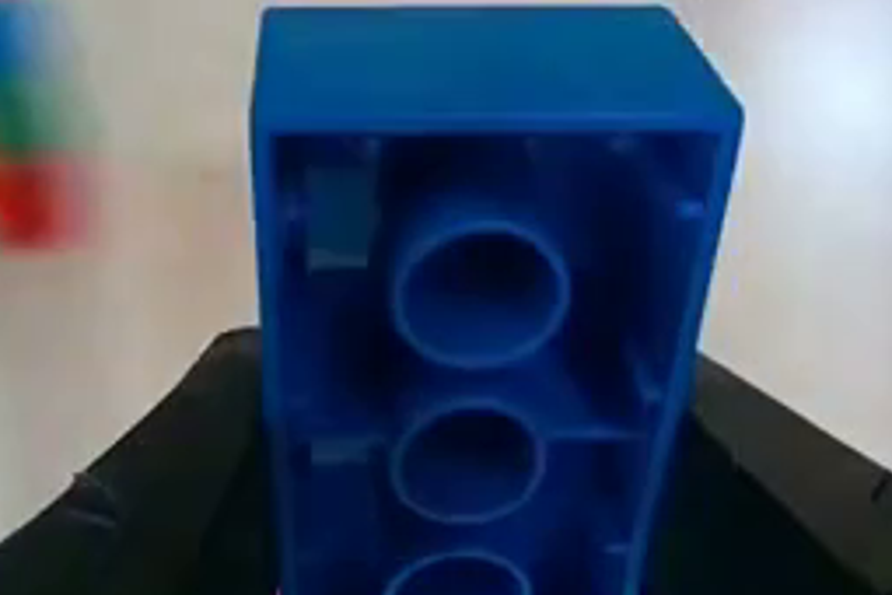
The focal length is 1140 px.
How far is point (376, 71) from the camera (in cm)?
7.8
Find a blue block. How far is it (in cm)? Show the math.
Position in the image: (494, 148)
Opposite edges: (264, 374), (690, 374)
Size in the image = 690 - 264 = 426 px
True size ≈ 3.0 cm
Depth = focal length × true size / size in the image = 1140 × 3.0 / 426 = 8.0 cm
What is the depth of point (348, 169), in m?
0.079
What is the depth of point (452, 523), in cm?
8.7
